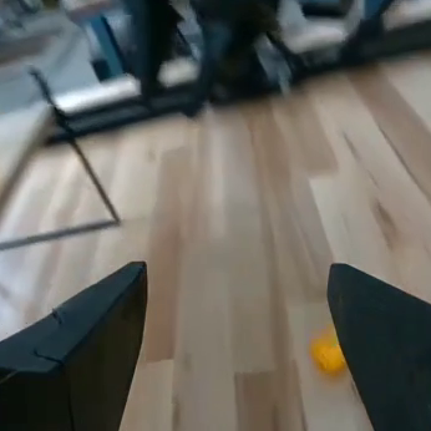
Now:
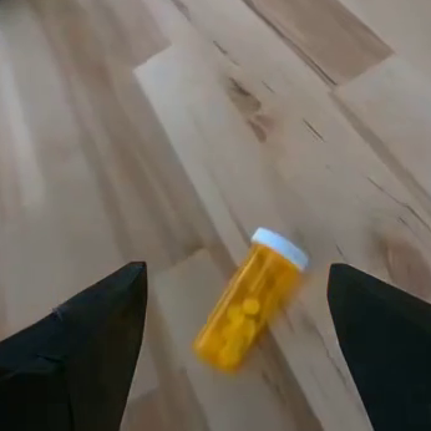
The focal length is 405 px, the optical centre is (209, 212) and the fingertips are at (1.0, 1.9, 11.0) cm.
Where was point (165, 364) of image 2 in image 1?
[283, 356]
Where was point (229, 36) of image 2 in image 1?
[384, 178]
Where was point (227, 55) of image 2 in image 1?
[379, 189]
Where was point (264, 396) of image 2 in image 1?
[348, 401]
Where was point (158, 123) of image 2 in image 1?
[318, 215]
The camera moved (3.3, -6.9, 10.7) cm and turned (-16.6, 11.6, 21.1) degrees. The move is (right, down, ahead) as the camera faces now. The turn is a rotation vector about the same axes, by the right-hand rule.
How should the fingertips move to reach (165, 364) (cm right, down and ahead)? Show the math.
Match in image 1: (283, 356)
Lens distortion: small
Without the rotation = (283, 356) rotated by (16.6, -11.6, -21.1) degrees = (223, 215)
Disparity in y = 215 − 364 = -149 px
Pixels from centre = 215 − 212 = 3 px
Depth = (focal length × move down − pixels from centre × move ahead) ÷ disparity = (405 × (-6.9) − 3 × 10.7) ÷ (-149) = (-2794.5 − 32.1) ÷ (-149) = -2826.6 ÷ (-149) = 19.0 cm
Right of the camera = (x − centre x) × depth ÷ focal length = (165 − 209) × 19.0 ÷ 405 = -2.1 cm
Down from the camera = (y − centre y) × depth ÷ focal length = (364 − 212) × 19.0 ÷ 405 = 7.1 cm
From the fingertips = (right, down, depth) − fingertips = (-2.1, 7.1, 19.0) − (1.0, 1.9, 11.0) = (-3.1, 5.2, 8.0) cm
Would the fingertips close on that exact spot? no
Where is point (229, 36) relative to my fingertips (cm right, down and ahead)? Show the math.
Match in image 1: (384, 178)
Lens distortion: small
Without the rotation = (384, 178) rotated by (16.6, -11.6, -21.1) degrees = (260, 12)
Disparity in x = 260 − 229 = 31 px
Pixels from centre = 260 − 209 = 51 px
Depth = (focal length × move right − pixels from centre × move ahead) ÷ disparity = (405 × 3.3 − 51 × 10.7) ÷ 31 = (1336.5 − 545.7) ÷ 31 = 790.8 ÷ 31 = 25.5 cm
Right of the camera = (x − centre x) × depth ÷ focal length = (229 − 209) × 25.5 ÷ 405 = 1.3 cm
Down from the camera = (y − centre y) × depth ÷ focal length = (36 − 212) × 25.5 ÷ 405 = -11.1 cm
From the fingertips = (right, down, depth) − fingertips = (1.3, -11.1, 25.5) − (1.0, 1.9, 11.0) = (0.3, -13.0, 14.5) cm
Would the fingertips close on that exact spot? no
